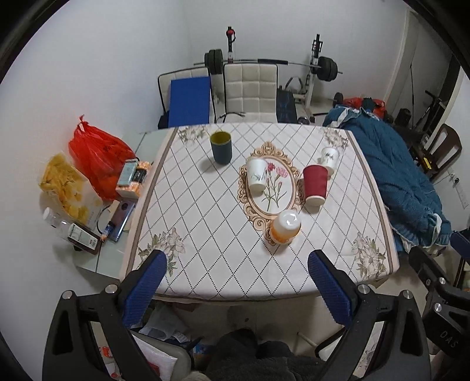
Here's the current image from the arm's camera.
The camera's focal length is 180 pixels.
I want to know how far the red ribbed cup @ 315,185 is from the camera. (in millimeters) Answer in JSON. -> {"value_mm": 505}
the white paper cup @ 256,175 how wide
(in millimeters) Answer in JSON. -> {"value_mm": 63}
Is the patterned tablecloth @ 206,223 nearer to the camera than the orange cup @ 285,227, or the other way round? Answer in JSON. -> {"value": "orange cup"}
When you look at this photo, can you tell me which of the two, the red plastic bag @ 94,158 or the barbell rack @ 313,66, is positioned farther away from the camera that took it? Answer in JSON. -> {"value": "barbell rack"}
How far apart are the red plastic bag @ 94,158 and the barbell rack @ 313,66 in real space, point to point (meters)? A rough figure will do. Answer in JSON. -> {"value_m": 2.23}
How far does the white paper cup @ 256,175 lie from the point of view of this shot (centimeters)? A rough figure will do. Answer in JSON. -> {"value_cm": 54}
